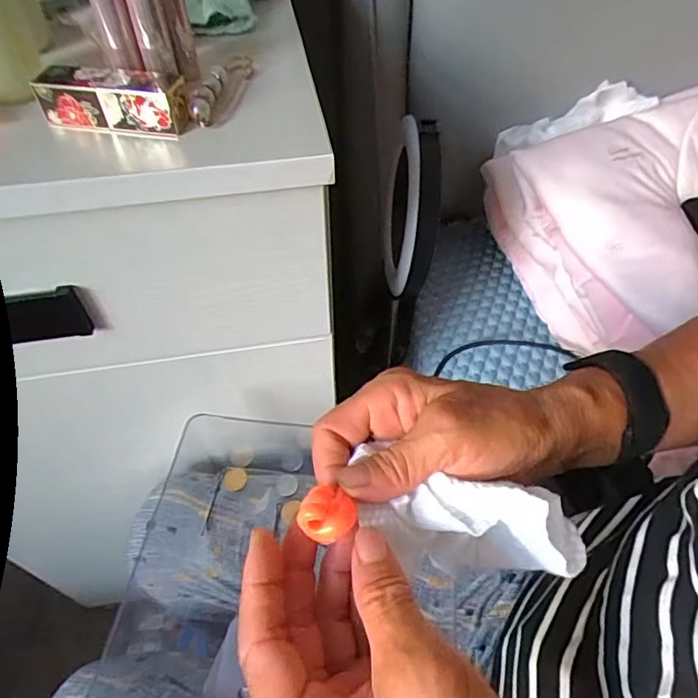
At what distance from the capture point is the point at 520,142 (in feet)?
1.928

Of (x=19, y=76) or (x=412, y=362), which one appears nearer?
(x=19, y=76)

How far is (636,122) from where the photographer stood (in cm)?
53.8

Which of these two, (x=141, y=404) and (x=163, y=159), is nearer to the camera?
(x=163, y=159)

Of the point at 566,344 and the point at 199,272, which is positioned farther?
the point at 566,344

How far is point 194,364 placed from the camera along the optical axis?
397mm

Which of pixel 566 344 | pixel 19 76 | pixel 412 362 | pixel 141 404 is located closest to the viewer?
pixel 19 76

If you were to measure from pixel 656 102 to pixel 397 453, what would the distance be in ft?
1.756

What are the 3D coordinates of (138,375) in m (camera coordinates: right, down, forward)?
(-0.156, 0.019, 0.395)

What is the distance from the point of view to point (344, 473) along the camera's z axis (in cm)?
23.6

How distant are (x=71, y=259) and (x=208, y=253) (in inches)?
2.97

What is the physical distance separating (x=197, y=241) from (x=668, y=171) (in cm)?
44.8

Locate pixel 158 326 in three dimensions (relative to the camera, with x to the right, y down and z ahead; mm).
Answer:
(-128, -15, 360)

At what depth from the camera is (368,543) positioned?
218mm

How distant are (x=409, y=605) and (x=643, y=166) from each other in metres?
0.483

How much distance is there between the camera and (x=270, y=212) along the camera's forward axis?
0.981ft

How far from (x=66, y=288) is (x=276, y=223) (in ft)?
0.432

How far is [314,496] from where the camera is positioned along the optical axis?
8.77 inches

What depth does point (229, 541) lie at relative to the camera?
1.400 ft

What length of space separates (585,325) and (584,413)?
0.295 meters

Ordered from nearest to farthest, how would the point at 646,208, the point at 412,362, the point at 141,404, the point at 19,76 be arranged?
the point at 19,76 → the point at 141,404 → the point at 646,208 → the point at 412,362

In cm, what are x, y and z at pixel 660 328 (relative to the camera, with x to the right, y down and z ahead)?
(25.8, -1.7, 44.3)

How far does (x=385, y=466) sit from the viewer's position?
23.7 cm
